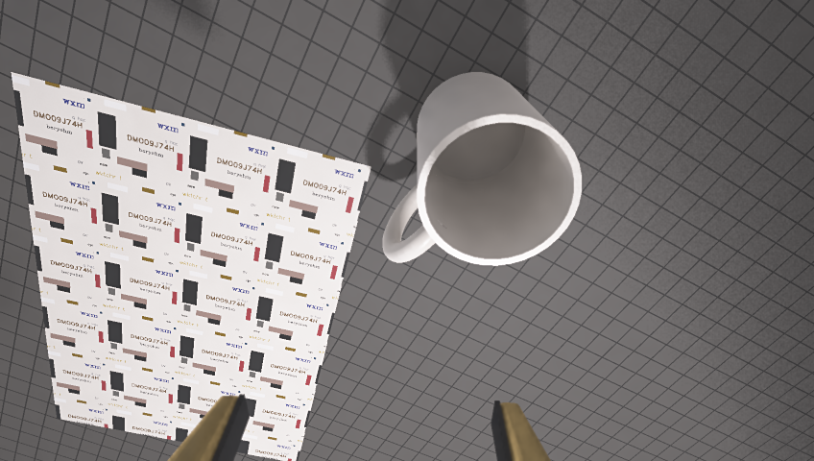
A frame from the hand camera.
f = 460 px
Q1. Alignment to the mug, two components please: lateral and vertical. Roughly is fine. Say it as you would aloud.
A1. right: six centimetres, up: one centimetre

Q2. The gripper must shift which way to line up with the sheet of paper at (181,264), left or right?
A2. left

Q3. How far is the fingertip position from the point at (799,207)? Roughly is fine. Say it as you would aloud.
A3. thirty-one centimetres

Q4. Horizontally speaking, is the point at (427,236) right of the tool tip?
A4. yep

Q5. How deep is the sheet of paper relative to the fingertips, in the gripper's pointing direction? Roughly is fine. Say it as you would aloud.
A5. seventeen centimetres

